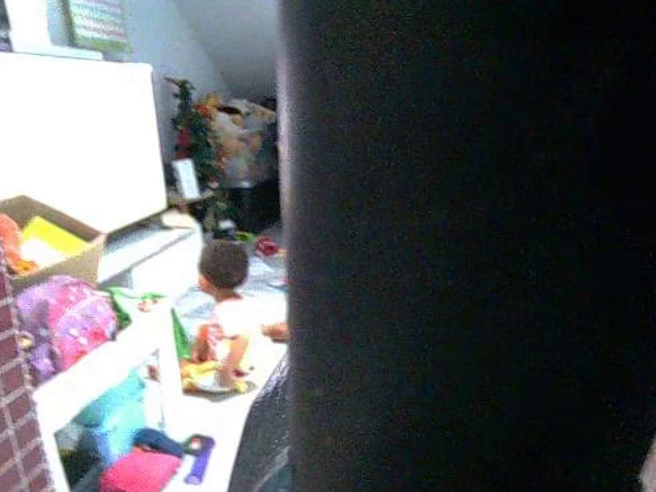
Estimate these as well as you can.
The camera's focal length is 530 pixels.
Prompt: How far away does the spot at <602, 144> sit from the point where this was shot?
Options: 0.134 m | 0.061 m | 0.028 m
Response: 0.061 m

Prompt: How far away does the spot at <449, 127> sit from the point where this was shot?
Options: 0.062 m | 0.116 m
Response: 0.062 m

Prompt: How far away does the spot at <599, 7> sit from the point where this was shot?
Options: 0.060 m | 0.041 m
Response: 0.060 m

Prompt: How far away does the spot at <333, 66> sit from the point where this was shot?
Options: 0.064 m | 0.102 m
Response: 0.064 m

